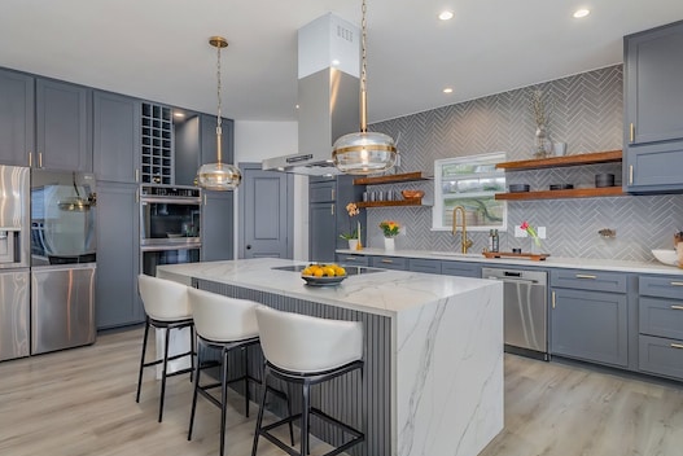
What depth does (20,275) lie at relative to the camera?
389cm

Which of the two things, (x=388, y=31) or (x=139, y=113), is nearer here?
(x=388, y=31)

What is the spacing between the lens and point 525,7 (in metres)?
2.78

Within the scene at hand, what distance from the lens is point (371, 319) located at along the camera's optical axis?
6.66 ft

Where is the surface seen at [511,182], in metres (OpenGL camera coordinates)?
(1.93, 0.52, -4.51)

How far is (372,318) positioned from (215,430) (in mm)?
1328

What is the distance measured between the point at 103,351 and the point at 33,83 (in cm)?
280

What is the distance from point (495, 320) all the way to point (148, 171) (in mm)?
4473

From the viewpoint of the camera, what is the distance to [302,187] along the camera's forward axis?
617 cm

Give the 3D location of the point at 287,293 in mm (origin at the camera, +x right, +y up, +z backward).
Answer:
(-299, -364, -2229)

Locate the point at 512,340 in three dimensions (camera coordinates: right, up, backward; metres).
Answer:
(1.66, -1.09, -3.83)

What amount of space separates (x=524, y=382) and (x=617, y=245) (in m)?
1.69

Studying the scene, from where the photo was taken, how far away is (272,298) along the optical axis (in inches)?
104

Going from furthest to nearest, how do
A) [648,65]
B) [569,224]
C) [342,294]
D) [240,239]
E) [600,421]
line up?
[240,239] → [569,224] → [648,65] → [600,421] → [342,294]

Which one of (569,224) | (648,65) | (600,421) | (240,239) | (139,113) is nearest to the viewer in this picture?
(600,421)

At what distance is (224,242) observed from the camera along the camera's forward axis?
5.69 metres

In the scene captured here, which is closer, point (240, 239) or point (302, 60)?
point (302, 60)

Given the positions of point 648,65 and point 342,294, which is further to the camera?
point 648,65

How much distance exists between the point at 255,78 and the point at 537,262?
3.34m

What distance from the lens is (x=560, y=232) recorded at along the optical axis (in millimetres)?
4121

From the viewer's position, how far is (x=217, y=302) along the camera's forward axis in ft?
7.28

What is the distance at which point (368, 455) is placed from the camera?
206cm

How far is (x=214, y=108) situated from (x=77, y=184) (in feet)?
6.32
